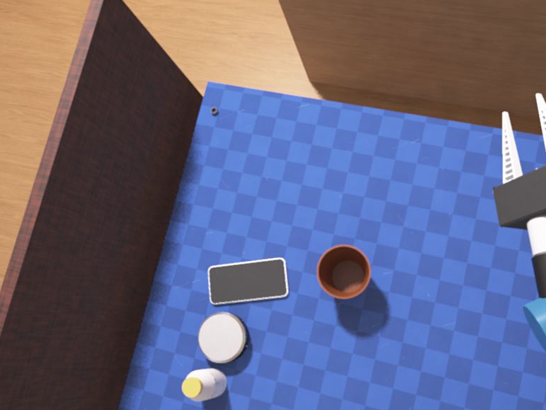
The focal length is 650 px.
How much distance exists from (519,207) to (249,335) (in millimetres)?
546

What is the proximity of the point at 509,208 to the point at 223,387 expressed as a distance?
1.904 feet

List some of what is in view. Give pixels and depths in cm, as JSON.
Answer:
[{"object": "can", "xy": [223, 337], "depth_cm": 109.2}, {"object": "cup", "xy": [343, 271], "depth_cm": 110.5}, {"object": "phone", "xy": [248, 281], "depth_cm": 113.1}, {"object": "bottle", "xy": [204, 384], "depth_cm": 101.9}]

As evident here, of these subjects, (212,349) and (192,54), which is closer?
(212,349)

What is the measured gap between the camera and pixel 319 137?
1.168 m

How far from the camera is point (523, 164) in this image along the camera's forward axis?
108.5 centimetres

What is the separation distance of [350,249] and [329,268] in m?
0.065

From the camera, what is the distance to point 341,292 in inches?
42.27

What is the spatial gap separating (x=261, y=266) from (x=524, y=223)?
49.8 centimetres

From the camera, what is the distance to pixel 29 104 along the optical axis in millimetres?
2296

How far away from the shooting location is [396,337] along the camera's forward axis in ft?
3.506

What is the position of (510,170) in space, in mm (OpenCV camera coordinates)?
(290, -42, 787)

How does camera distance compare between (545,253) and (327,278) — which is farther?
(327,278)

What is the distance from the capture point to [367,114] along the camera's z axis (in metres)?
1.158

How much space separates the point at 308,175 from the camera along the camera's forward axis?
115.7 centimetres

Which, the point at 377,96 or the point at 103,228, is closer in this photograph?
the point at 103,228

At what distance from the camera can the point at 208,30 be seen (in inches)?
87.09

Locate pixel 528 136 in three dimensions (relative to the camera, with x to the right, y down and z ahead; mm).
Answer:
(432, -117, 1093)
